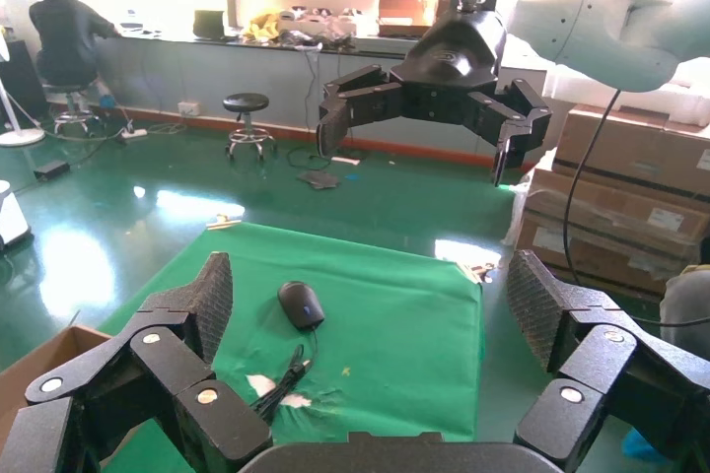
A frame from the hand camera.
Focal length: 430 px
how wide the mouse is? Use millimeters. 57
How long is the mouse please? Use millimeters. 87
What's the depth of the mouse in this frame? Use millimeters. 689
